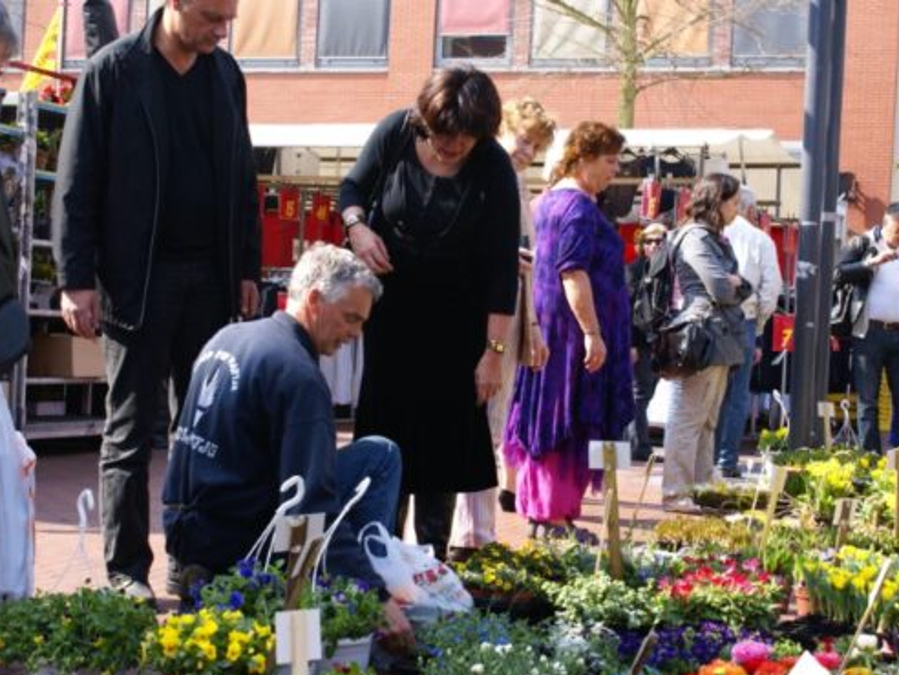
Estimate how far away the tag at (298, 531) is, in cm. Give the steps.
Edge pixels: (272, 533), (323, 533)
Physical span ≈ 10.2 cm
Span in pixels = 323 - 272 = 51 px
Focal length ≈ 1830 px
Distance from the camera = focal length × physical span / span in pixels = 1830 × 10.2 / 51 = 366.0 cm
